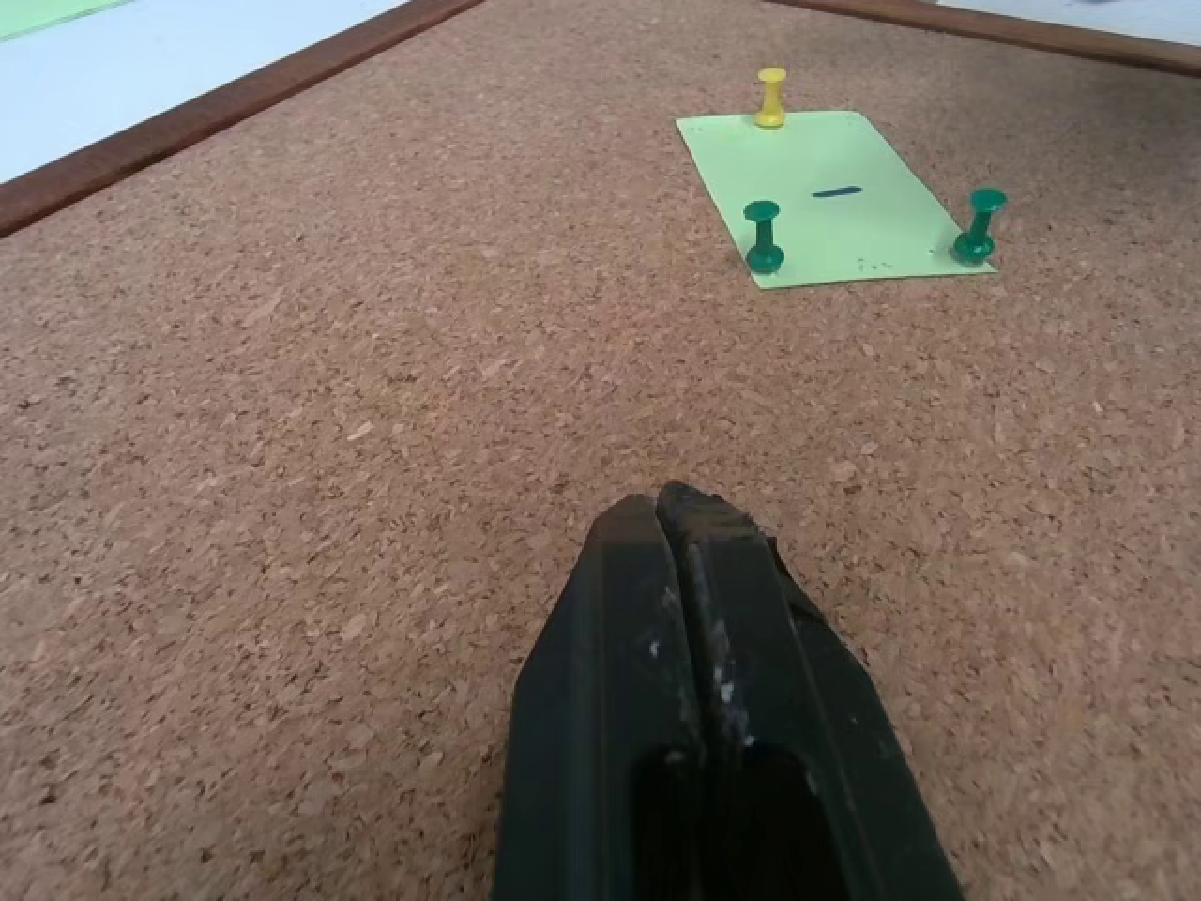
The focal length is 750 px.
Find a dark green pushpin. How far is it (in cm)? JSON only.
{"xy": [972, 244], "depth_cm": 15.0}
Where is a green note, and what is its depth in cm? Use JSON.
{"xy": [886, 229], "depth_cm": 16.0}
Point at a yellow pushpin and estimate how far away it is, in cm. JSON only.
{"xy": [770, 117], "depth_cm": 19.1}
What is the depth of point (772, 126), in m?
0.192
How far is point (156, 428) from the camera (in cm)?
12.3
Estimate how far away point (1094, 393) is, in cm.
12.7
